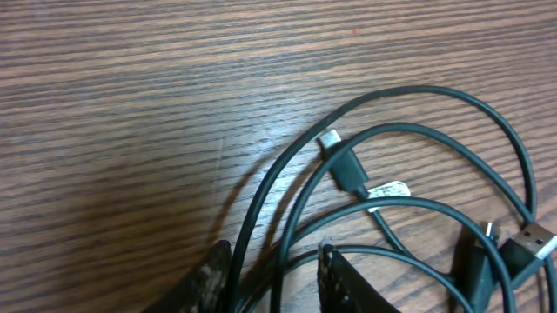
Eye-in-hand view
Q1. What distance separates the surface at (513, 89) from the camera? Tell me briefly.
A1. 160 millimetres or so.

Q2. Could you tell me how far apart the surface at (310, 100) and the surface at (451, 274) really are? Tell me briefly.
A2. I'd say 108 millimetres.

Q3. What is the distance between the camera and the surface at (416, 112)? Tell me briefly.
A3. The depth is 145 millimetres.

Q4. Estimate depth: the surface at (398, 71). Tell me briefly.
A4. 146 millimetres.

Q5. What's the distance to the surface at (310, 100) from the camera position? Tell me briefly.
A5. Around 133 millimetres.

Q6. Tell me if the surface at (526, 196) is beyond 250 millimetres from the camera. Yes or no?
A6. no

